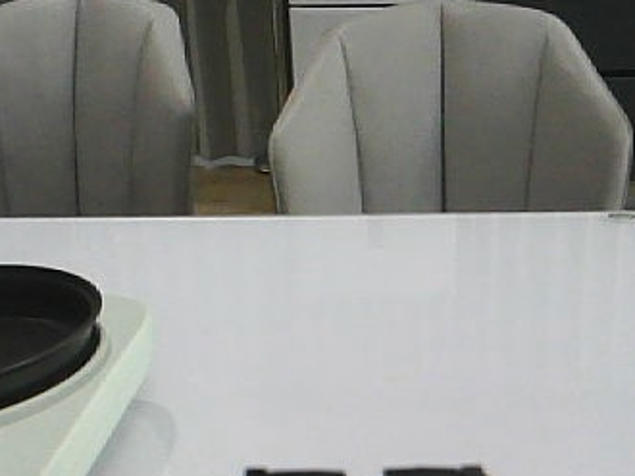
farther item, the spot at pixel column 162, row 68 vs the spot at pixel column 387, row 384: The spot at pixel column 162, row 68.
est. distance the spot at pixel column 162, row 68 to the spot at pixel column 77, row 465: 1204mm.
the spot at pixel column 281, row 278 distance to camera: 768mm.
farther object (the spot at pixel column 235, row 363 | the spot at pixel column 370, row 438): The spot at pixel column 235, row 363.
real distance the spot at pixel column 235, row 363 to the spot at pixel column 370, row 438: 133mm.
